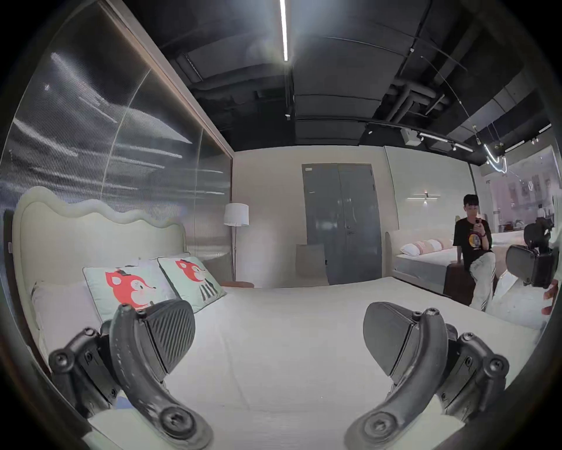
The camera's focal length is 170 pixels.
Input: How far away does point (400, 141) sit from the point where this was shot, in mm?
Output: Looks like 2939 mm.
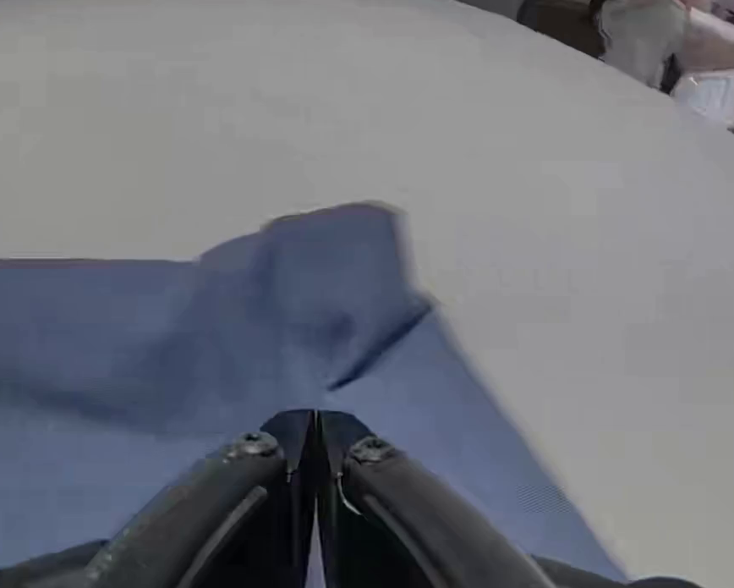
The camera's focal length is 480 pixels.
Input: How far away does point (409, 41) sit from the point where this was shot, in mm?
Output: Looks like 549 mm.
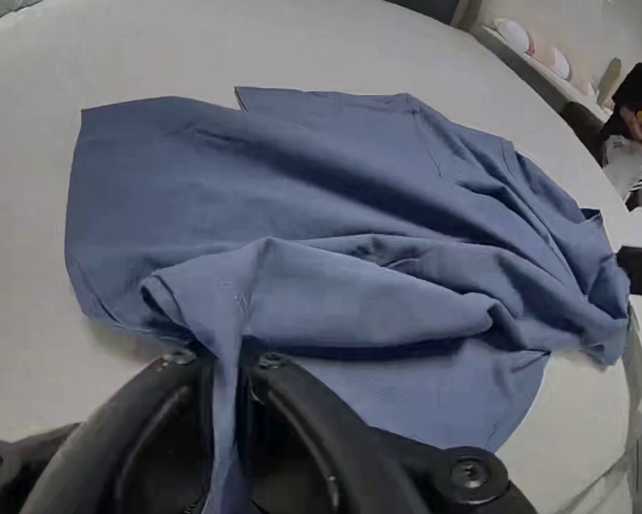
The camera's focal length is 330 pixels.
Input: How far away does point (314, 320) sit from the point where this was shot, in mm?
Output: Looks like 159 mm.
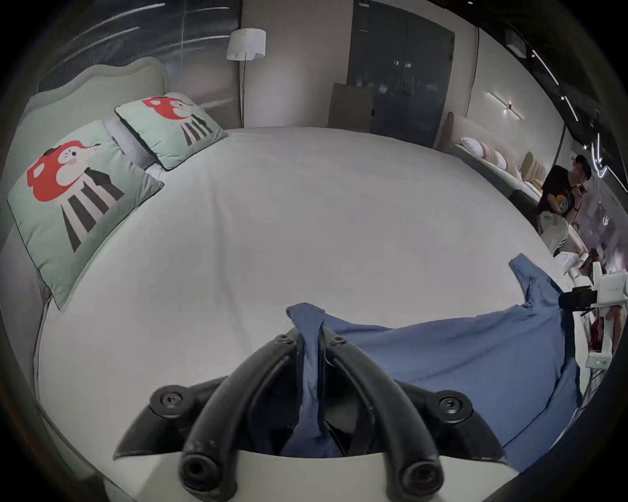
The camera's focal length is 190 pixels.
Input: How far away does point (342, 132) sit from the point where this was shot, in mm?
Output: Looks like 839 mm.
